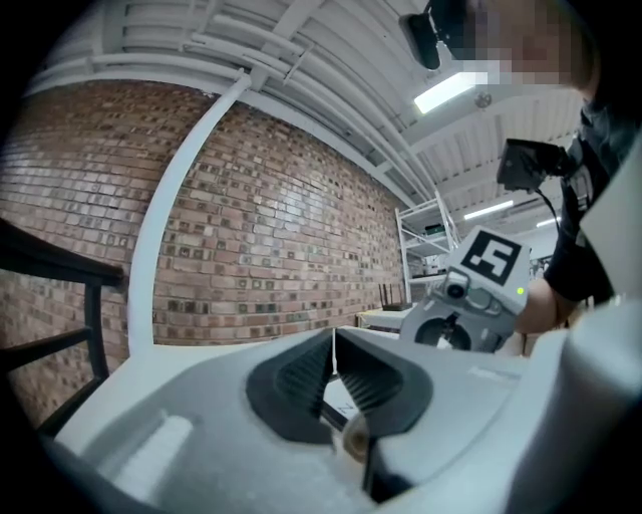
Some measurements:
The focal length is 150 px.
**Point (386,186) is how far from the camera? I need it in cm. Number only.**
200.5

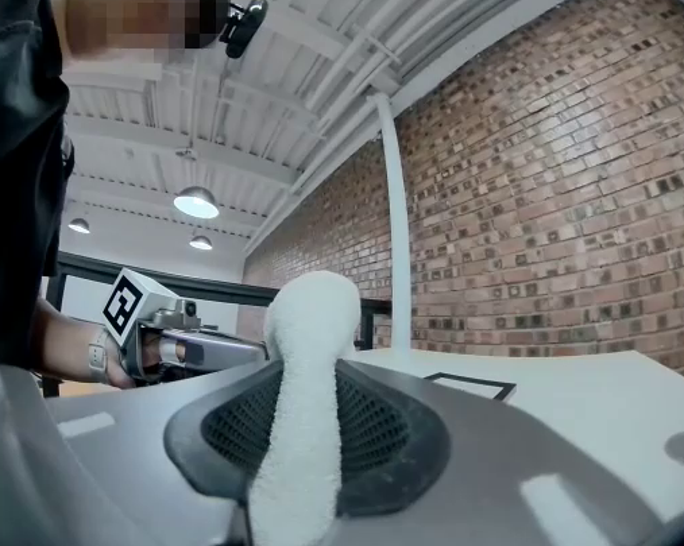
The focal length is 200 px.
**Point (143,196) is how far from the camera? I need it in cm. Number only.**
277.2

